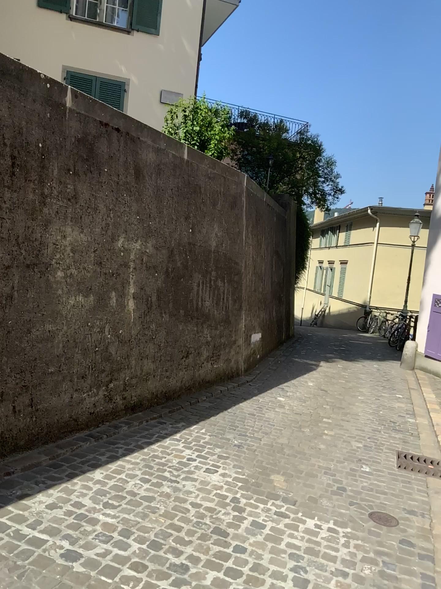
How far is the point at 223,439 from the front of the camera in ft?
13.4

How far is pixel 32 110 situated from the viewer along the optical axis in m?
3.23

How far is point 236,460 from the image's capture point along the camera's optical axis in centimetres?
368

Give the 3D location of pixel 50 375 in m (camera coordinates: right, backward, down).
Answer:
(-1.21, -3.47, 0.58)

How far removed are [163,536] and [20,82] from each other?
9.27 ft

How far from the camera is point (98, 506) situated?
2717 mm

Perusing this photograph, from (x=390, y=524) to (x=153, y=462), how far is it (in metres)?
1.58

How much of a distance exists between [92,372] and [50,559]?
5.92ft

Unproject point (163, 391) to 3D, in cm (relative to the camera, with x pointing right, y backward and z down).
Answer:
(-58, -484, 97)

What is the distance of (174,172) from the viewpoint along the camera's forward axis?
4980 millimetres

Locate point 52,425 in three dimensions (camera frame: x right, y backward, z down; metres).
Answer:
(-1.21, -3.51, 0.95)

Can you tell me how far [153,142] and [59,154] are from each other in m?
1.37

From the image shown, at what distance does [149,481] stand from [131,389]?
1345 millimetres

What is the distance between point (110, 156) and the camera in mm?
4012

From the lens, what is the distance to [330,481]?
3.53 m

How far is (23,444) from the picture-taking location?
329cm

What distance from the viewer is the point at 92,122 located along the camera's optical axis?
377 centimetres

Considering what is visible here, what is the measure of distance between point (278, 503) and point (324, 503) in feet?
1.07
